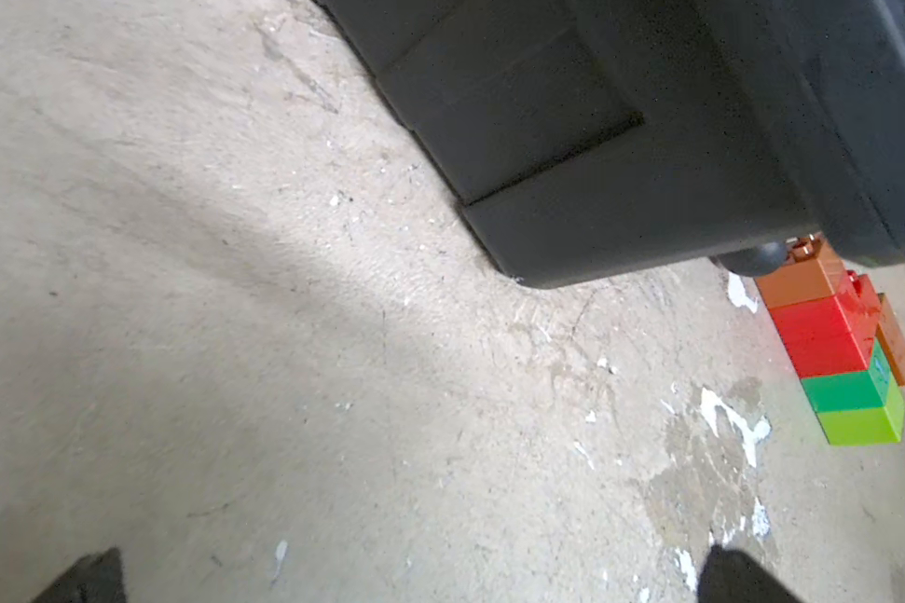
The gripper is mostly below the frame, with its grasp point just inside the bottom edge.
Q: My fingers vs the square orange-brown lego brick at (x=809, y=278): how far apart, left to right? In inches, please.
A: Right 7.5 inches.
Q: Estimate the camera's range to the square orange-brown lego brick at (x=809, y=278). In inches, please.
A: 12.0 inches.
